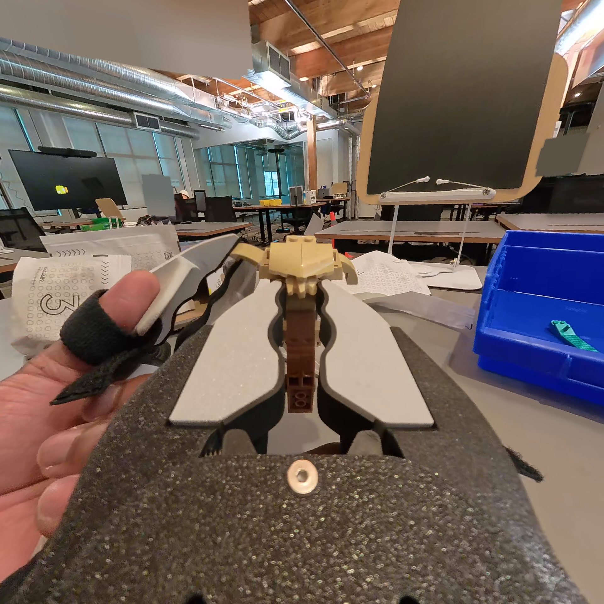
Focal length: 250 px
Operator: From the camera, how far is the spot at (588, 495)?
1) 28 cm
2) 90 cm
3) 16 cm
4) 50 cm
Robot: 3
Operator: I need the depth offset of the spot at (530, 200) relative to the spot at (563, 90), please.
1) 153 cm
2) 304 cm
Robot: 1
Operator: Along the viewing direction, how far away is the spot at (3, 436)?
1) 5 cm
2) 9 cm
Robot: 2
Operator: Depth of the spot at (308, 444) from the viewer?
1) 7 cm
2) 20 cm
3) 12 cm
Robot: 2
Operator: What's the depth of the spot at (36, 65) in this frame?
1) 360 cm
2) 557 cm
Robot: 1
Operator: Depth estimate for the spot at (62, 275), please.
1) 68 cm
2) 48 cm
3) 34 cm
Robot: 3
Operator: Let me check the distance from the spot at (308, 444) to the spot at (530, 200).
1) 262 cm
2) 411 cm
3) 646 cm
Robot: 1
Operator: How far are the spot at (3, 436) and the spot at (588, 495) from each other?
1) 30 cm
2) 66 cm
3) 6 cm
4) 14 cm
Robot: 1
